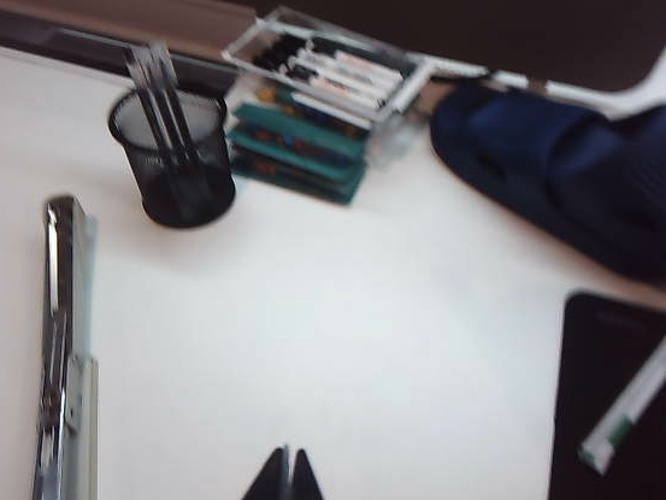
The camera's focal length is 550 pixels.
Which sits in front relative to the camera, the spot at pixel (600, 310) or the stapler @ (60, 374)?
The stapler @ (60, 374).

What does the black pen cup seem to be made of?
It seems to be made of metal mesh.

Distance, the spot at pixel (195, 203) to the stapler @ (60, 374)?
172 mm.

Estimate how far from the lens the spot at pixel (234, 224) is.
493 mm.

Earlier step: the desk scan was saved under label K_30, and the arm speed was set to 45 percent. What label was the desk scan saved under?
The desk scan was saved under label K_30.

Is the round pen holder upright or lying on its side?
Upright

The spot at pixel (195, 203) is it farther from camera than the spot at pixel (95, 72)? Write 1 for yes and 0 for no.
0

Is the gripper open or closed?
The gripper looks closed or nearly closed.

